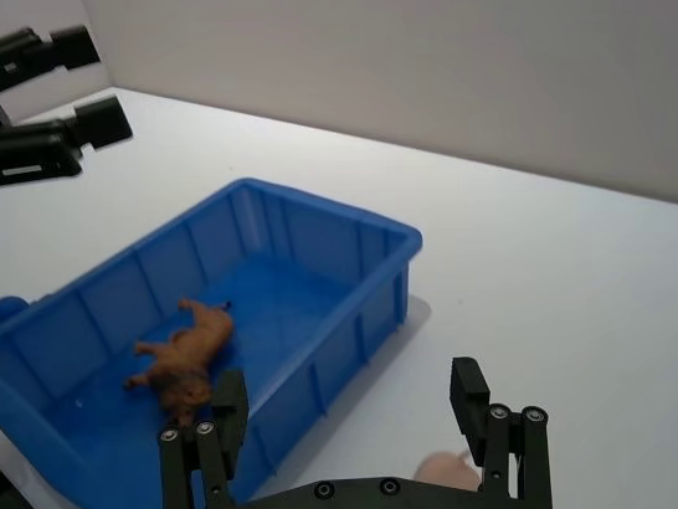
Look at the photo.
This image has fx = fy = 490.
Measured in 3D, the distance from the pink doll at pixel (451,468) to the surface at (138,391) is 213 millimetres.
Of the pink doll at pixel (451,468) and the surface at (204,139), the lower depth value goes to the pink doll at pixel (451,468).
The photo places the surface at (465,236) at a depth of 436 millimetres.
